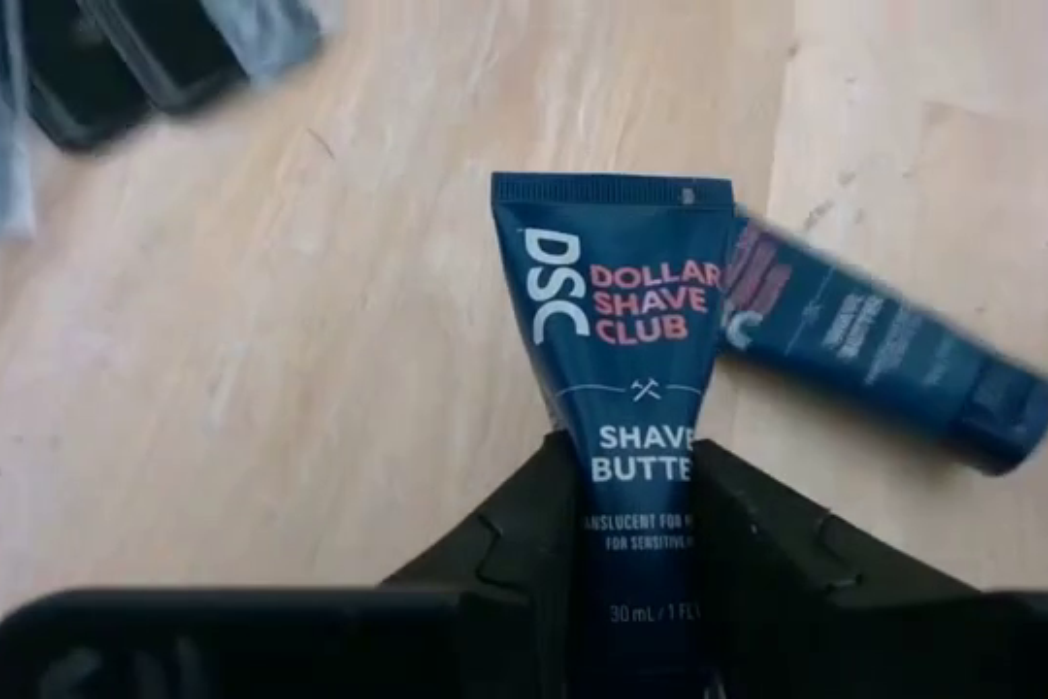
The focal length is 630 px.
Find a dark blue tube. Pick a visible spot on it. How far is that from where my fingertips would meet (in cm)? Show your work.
Where the fingertips would meet: at (625, 459), depth ≈ 10.9 cm
Dark blue tube: at (818, 323), depth ≈ 15.3 cm
Forward = object depth - fingertip depth = 15.3 - 10.9 = 4.4 cm
Right of the fingertips ≈ 5.2 cm
Down from the fingertips ≈ -2.6 cm
Straight-line distance = sqrt(forward^2 + right^2 + down^2) = sqrt(4.4^2 + 5.2^2 + (-2.6)^2) = 7.3 cm
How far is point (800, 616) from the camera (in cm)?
6.1
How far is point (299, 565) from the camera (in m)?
0.142
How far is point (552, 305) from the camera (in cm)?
10.1
